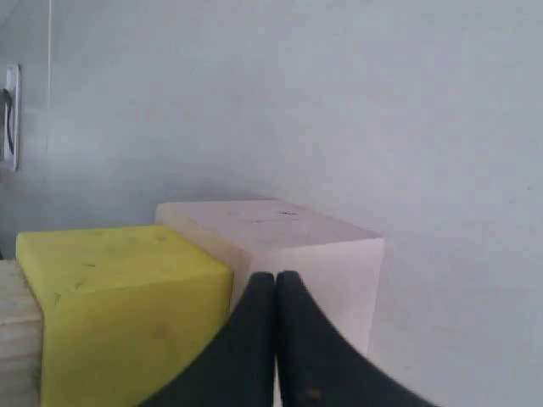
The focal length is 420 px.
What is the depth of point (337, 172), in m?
0.222
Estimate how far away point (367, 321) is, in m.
0.205
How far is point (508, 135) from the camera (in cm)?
15.7
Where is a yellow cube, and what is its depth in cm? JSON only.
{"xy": [134, 300], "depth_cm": 13.2}
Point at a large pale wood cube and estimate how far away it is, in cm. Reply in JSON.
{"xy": [274, 236], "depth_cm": 17.4}
